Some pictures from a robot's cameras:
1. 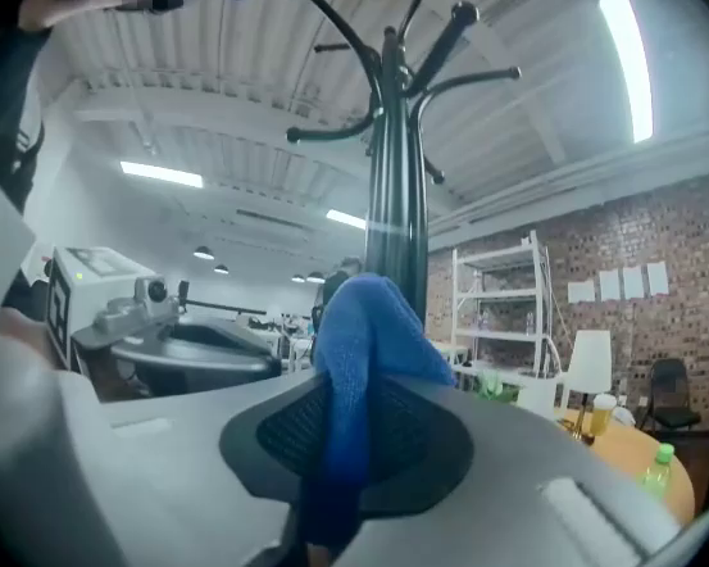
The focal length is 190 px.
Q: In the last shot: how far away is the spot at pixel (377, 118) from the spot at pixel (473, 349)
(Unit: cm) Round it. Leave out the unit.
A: 301
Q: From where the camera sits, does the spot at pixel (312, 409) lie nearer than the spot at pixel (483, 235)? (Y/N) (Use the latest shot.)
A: Y
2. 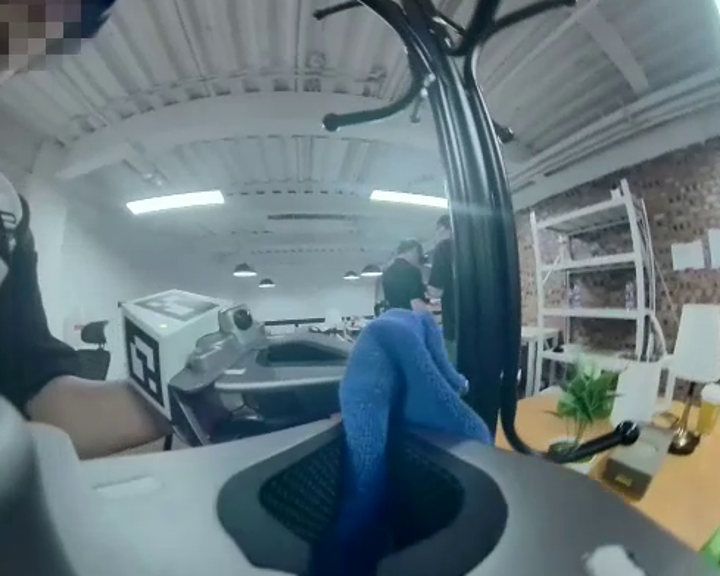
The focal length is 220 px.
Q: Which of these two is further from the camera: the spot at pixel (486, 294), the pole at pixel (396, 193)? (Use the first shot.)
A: spot at pixel (486, 294)
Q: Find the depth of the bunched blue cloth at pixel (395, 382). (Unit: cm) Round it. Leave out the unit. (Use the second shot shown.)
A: 9
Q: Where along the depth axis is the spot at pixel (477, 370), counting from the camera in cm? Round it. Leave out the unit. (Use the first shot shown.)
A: 185
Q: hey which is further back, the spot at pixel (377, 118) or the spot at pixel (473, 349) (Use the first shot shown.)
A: spot at pixel (473, 349)
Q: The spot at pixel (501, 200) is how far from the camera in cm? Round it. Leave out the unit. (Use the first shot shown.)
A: 195
